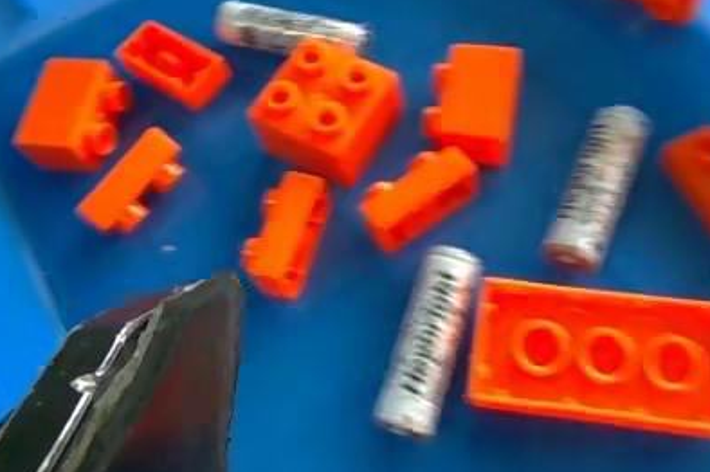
Roughly how long would you say the battery at pixel x=409, y=400 is? Answer in a sentence.
Tip to tip, the battery at pixel x=409, y=400 measures about 4.5 cm.

I'm about to grab the battery at pixel x=409, y=400. How wide is it? Answer in a sentence.
From the image, the width of the battery at pixel x=409, y=400 is estimated at 1.3 cm.

